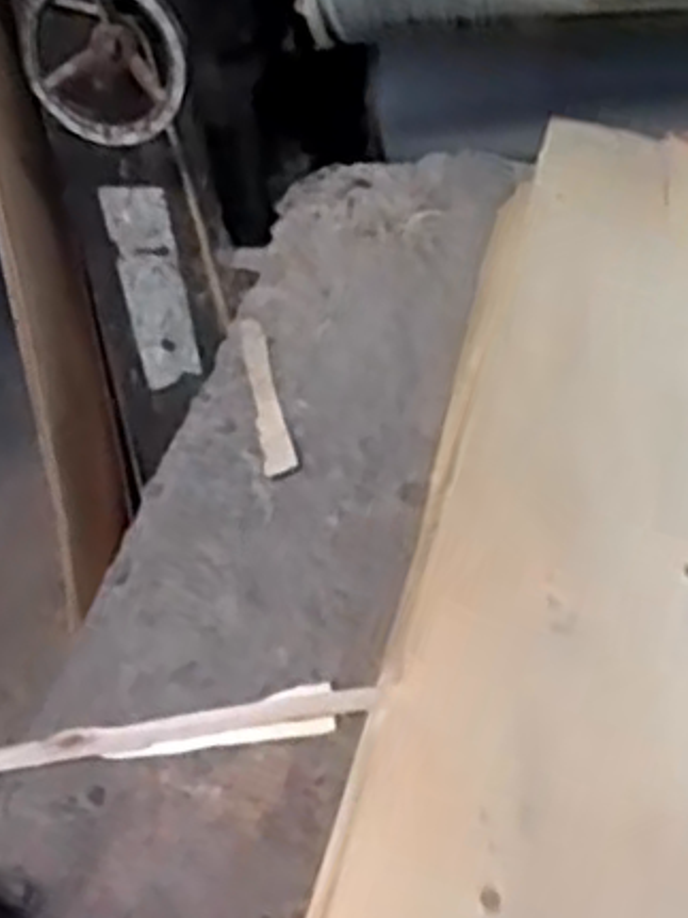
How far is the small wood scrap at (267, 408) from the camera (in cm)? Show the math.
Endpoints: (253, 318), (283, 477)
Actual size ≈ 14.8 cm
Size in the image = √((283 − 253)² + (477 − 318)²) = 162 px
Focal length ≈ 1210 px
Distance = focal length × actual size ÷ size in the image = 1210 × 14.8 ÷ 162 = 110.5 cm
